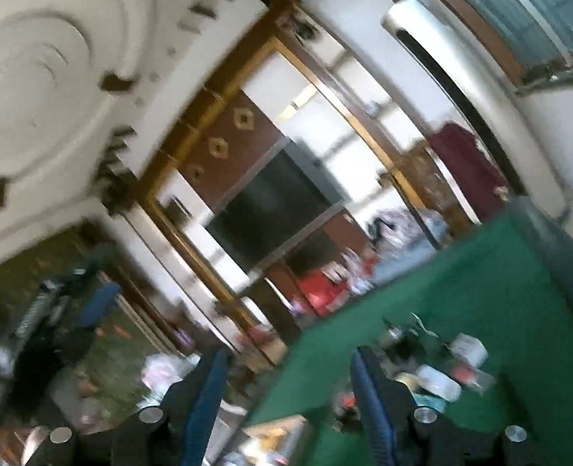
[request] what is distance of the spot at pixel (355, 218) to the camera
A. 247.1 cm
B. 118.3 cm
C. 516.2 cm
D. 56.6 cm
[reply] A
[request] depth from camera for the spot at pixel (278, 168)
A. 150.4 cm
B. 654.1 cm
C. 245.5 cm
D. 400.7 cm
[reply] C
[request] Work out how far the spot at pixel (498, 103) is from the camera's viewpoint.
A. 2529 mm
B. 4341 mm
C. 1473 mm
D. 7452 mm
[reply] C
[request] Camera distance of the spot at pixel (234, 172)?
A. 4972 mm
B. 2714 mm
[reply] B
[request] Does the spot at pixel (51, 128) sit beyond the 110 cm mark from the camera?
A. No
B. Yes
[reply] B
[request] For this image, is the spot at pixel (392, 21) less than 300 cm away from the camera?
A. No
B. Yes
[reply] B
